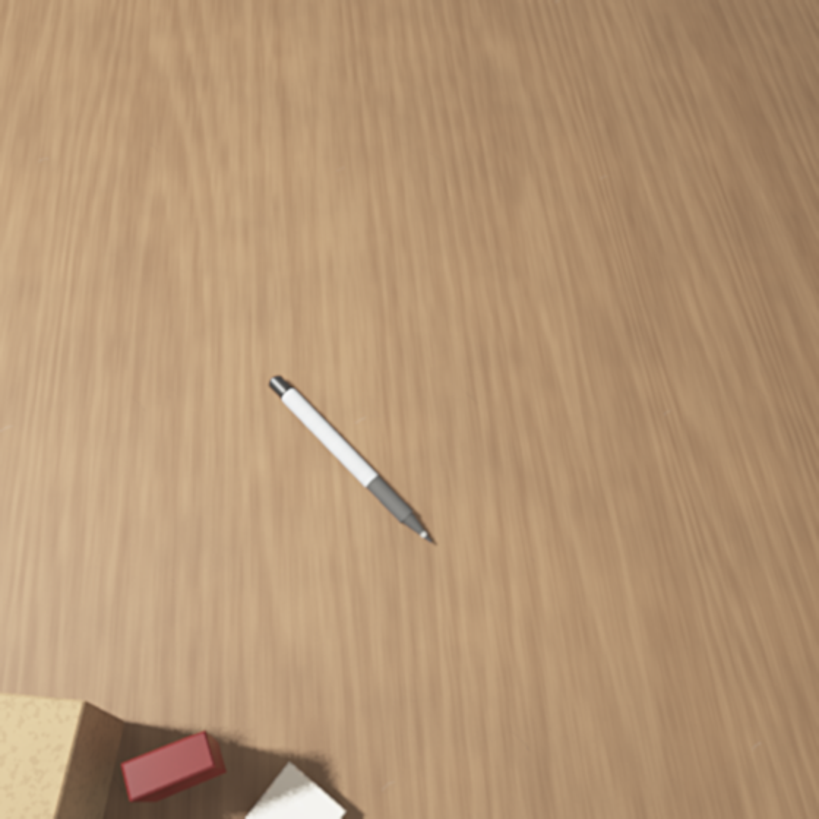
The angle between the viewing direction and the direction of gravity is 28 deg.
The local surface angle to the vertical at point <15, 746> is 90 deg.
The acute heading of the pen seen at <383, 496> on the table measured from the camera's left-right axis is 46 deg.
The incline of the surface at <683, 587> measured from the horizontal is 0 deg.
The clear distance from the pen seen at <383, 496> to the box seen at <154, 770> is 12.5cm.
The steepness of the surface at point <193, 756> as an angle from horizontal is 0 deg.
